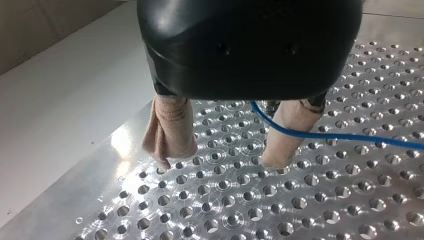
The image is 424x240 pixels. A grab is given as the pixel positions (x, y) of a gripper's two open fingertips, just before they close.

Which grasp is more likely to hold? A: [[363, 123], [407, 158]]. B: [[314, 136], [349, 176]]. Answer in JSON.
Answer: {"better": "B", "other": "slips"}

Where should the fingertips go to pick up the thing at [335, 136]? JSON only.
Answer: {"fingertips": [[331, 127], [365, 159]]}

